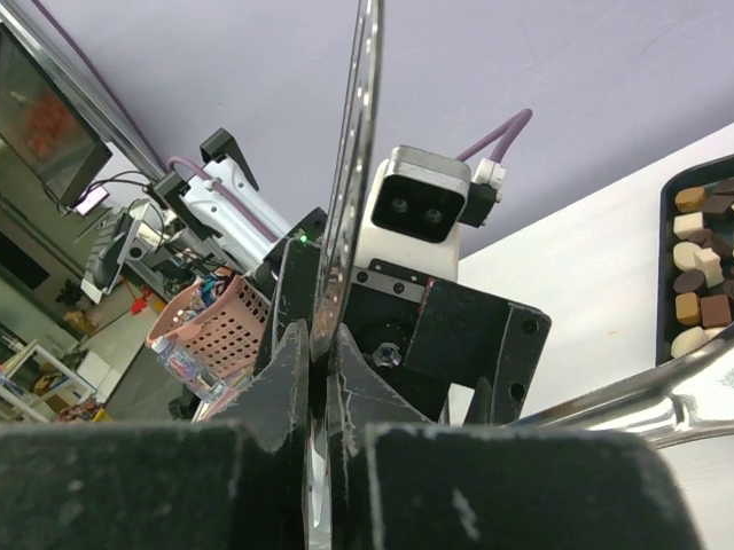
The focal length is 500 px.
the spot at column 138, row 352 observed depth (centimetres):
466.4
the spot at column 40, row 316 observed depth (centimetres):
477.5
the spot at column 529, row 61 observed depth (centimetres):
70.2
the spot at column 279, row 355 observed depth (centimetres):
11.0
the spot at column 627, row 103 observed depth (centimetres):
72.6
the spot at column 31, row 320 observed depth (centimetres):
471.0
